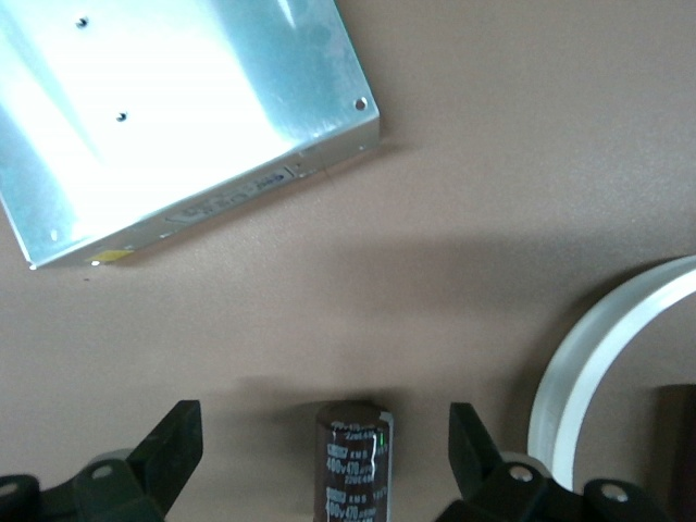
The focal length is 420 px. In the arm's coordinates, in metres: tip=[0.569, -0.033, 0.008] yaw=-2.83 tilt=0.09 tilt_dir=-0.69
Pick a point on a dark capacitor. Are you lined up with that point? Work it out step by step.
Dark capacitor: at (353, 462)
Where the gripper would land: (325, 425)
Error right in the image ≈ 0.012 m
Error up in the image ≈ -0.007 m
Image right, in the arm's axes = (cos(yaw), sin(yaw)) = (cos(-2.83), sin(-2.83)) = (-0.952, -0.307)
Image up, in the arm's axes = (-sin(yaw), cos(yaw)) = (0.307, -0.952)
Move = error right × image right + error up × image up = 0.012 × (-0.952, -0.307) + (-0.007) × (0.307, -0.952) = (-0.014, 0.003) m
New position = tip + move = (0.569, -0.033) + (-0.014, 0.003) = (0.555, -0.030) m
Distance to move = √((-0.014)² + 0.003²) = 0.014 m
Lined up (within 0.02 m)? 0.014 < 0.02, so yes
